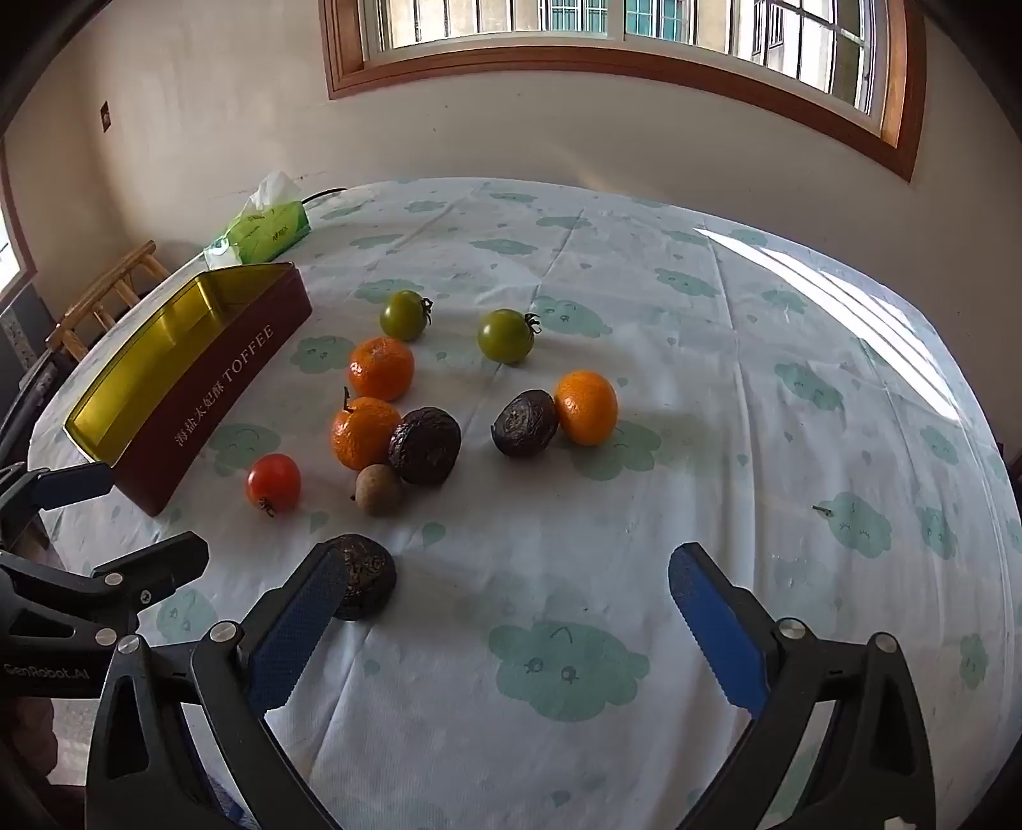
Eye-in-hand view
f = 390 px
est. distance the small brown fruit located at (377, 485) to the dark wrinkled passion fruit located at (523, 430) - 0.08 meters.
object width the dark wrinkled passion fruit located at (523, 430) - 0.04 meters.
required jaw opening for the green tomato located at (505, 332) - 0.04 meters.
